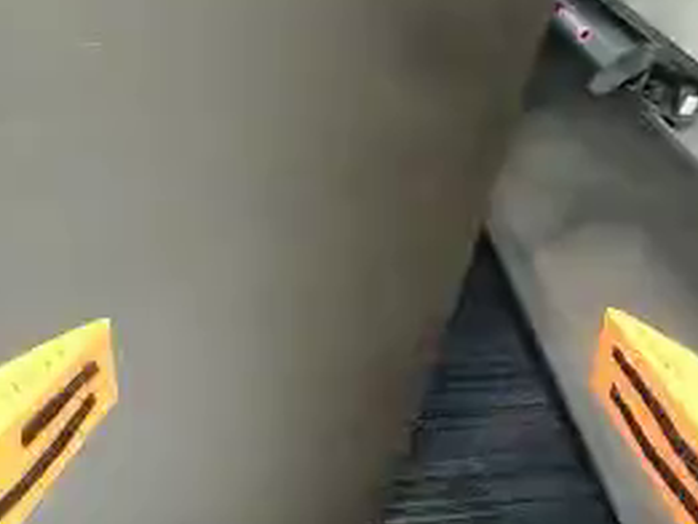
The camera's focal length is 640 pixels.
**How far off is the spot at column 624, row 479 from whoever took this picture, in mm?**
1125 mm

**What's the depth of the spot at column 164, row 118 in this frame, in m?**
0.356 m

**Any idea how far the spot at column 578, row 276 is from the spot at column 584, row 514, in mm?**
406 mm

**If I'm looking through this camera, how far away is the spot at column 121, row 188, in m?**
0.370 m

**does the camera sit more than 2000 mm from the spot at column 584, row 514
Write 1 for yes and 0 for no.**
0

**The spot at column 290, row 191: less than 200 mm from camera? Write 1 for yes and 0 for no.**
0

